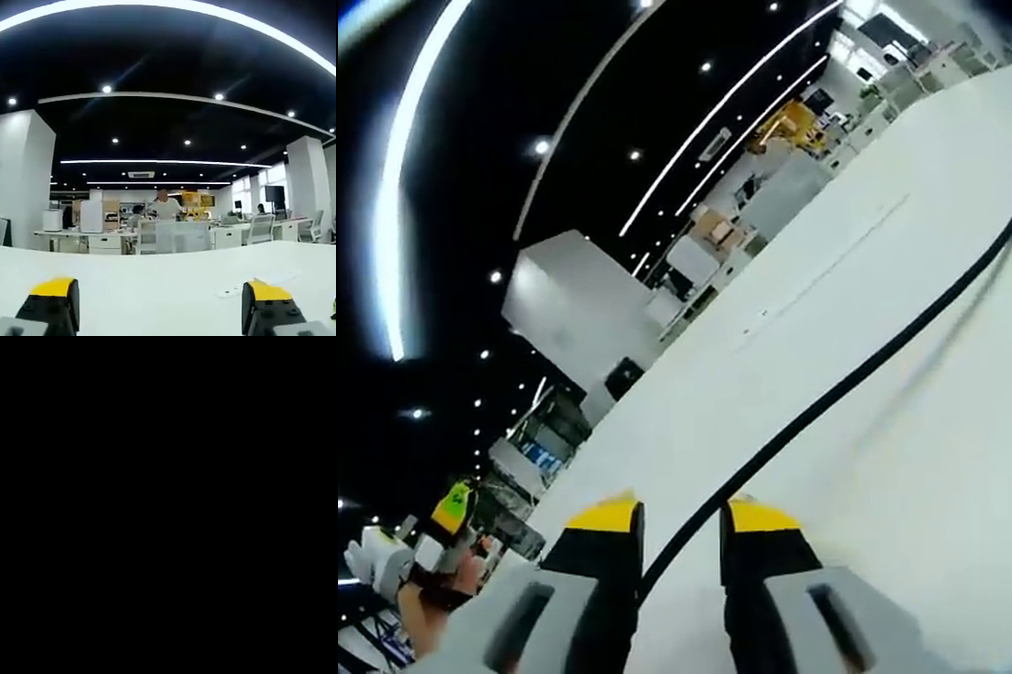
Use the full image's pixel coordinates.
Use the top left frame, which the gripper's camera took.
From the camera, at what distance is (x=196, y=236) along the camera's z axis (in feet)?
4.808

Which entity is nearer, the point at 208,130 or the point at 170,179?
the point at 208,130

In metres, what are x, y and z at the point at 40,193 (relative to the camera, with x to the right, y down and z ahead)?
(-2.004, 0.357, 2.552)

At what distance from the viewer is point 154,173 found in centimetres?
534.6

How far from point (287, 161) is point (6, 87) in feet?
23.574

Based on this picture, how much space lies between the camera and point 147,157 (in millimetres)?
5205

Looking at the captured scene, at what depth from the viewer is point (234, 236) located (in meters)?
2.323

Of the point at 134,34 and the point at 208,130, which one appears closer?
the point at 134,34

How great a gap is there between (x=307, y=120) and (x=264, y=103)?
130.4 cm

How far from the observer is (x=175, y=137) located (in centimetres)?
442.8

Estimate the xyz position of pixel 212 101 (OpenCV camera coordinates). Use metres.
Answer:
(0.661, -1.009, 2.732)

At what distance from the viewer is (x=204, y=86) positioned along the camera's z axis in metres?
2.777

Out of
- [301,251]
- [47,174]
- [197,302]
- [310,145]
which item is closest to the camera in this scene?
[197,302]

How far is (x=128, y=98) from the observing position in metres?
3.056

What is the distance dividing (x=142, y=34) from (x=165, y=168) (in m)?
3.825

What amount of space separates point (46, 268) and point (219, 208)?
5789 mm

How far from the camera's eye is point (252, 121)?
143.40 inches
